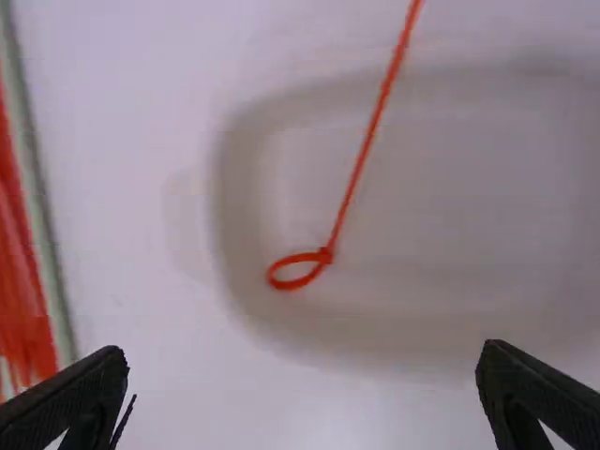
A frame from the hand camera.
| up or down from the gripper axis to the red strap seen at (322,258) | down |
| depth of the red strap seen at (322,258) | 21.6cm |
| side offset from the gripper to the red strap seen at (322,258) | 1.1cm to the right |
